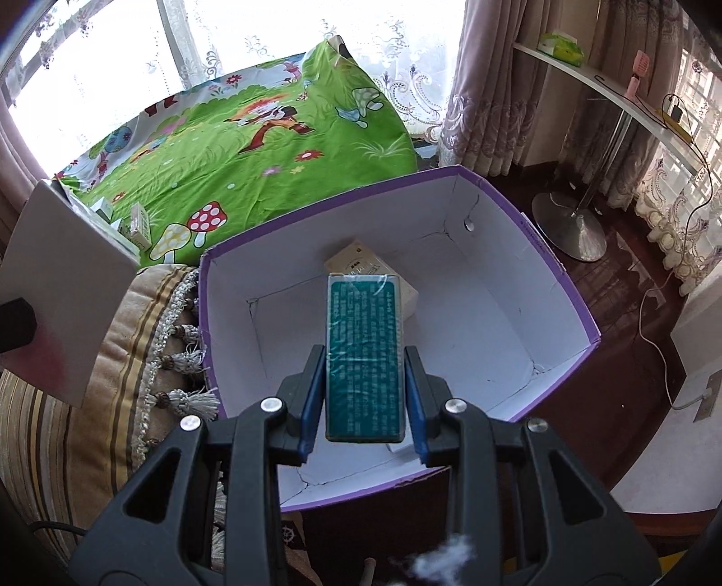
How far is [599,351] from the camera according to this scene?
752mm

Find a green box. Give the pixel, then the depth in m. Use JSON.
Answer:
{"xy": [363, 356], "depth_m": 0.104}

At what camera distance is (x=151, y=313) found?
16.7 cm

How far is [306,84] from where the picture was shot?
17.25 inches

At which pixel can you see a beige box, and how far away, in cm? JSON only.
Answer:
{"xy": [361, 259], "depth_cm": 30.0}

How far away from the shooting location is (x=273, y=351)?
0.301 meters

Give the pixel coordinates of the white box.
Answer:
(63, 288)

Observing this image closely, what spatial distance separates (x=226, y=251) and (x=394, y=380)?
223 mm

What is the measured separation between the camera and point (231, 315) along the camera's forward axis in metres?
0.264

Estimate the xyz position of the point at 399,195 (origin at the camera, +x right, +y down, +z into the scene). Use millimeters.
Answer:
(36, -91, 289)

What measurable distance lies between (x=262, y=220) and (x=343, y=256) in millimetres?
96

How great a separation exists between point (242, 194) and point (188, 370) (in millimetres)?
216

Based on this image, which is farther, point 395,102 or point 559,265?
point 395,102

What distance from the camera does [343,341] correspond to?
0.106m

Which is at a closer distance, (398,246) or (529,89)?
(398,246)

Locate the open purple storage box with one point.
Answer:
(519,212)

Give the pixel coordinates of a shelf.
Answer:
(618, 99)

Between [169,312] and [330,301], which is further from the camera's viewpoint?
[169,312]

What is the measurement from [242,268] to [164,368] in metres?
0.151

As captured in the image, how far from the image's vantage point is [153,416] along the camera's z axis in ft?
0.365

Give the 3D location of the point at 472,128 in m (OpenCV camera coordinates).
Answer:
(0.389, -0.553, 0.849)

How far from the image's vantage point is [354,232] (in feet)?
1.020
